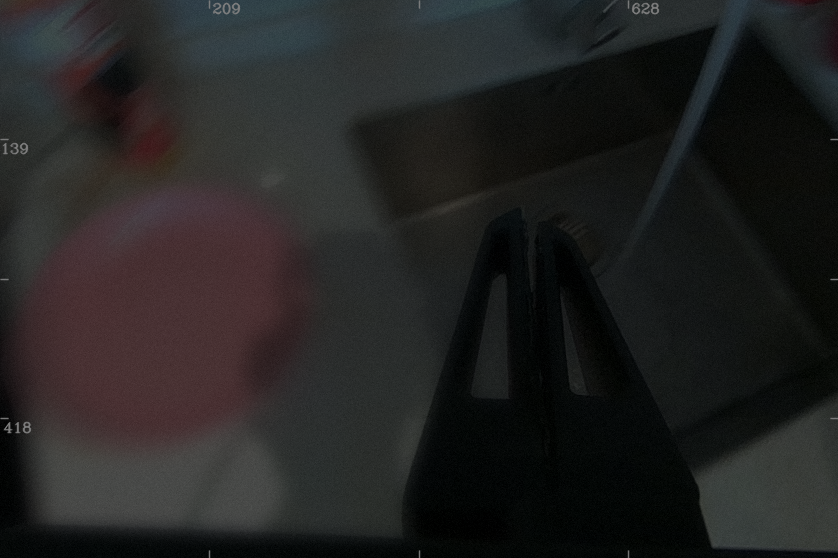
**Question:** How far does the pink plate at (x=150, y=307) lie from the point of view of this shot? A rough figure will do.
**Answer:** Approximately 43 cm

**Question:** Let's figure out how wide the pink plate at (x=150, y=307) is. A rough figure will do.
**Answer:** Approximately 19 cm

